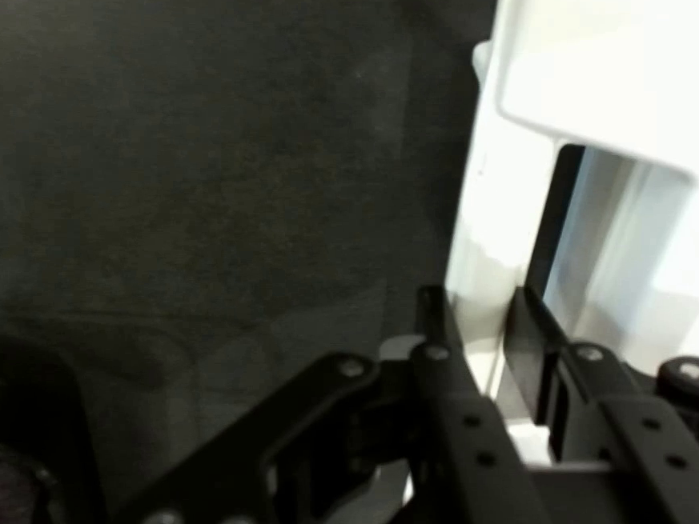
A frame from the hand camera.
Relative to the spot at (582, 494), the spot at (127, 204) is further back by 10.6 cm.
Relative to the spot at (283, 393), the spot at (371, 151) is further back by 7.5 cm.
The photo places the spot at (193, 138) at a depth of 18.0 cm.
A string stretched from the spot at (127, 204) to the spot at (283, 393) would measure 11.0 cm.
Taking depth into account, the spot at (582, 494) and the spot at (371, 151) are 12.4 cm apart.
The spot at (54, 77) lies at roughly 16.7 cm from the camera.
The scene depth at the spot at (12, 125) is 17.5 cm.
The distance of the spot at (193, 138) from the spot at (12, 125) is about 5.1 cm.
